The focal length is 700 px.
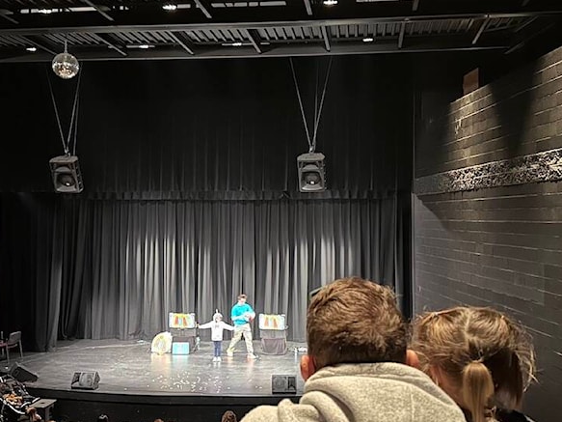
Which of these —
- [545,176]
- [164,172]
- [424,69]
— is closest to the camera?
[545,176]

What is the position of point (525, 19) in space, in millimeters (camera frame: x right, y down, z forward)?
(3397, -2644, 9696)

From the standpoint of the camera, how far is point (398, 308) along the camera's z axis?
54.1 inches

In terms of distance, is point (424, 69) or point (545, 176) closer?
point (545, 176)

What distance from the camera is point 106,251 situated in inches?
694

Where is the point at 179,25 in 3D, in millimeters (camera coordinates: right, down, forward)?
(-1309, -2392, 9126)

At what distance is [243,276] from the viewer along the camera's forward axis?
683 inches

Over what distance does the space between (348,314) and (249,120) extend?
14580 mm

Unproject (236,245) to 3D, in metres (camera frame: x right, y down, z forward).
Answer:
(-1.11, 0.87, 17.41)

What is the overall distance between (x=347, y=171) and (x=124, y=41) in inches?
231

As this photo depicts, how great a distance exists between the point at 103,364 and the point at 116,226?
4.50 m

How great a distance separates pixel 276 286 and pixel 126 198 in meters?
4.17

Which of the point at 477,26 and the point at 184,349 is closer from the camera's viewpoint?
the point at 477,26

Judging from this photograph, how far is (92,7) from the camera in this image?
873cm

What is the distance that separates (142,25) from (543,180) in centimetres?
535

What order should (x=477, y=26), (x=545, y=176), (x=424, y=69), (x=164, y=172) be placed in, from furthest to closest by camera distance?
1. (x=164, y=172)
2. (x=424, y=69)
3. (x=477, y=26)
4. (x=545, y=176)

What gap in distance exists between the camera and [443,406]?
1.16 metres

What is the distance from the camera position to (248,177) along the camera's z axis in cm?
1562

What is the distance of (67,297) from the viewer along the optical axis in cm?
1766

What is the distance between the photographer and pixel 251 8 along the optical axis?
9.15m

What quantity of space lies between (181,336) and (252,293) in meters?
2.33

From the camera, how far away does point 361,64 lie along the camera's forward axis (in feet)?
49.8

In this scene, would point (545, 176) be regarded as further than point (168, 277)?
No
